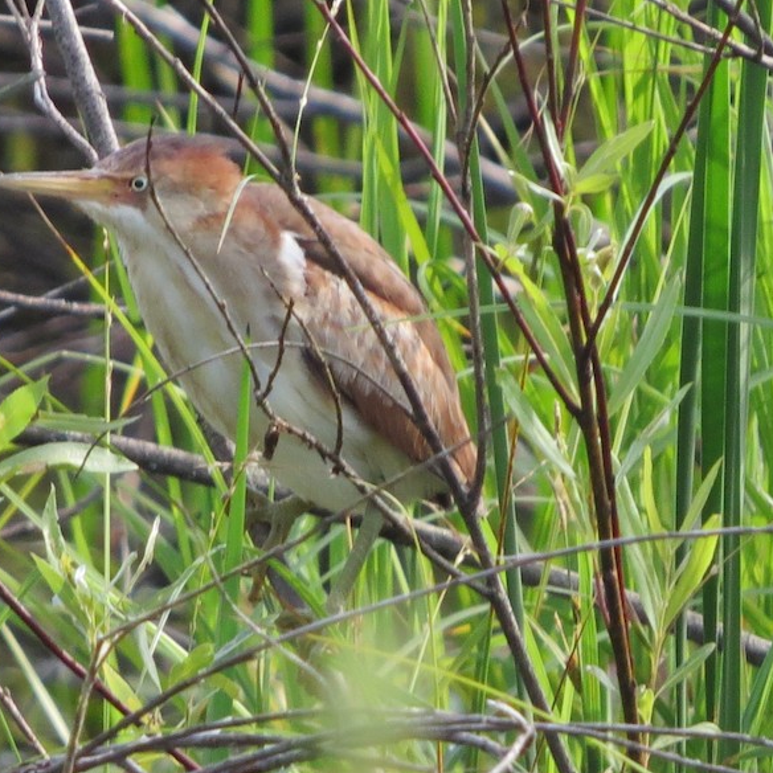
> Give me the range from the camera to the bird @ 274,319. Reply in plain English.
The bird @ 274,319 lies at roughly 1.2 m from the camera.
> How much is the width of the bird @ 274,319? Reply in plain English.
The width of the bird @ 274,319 is 0.1 m.
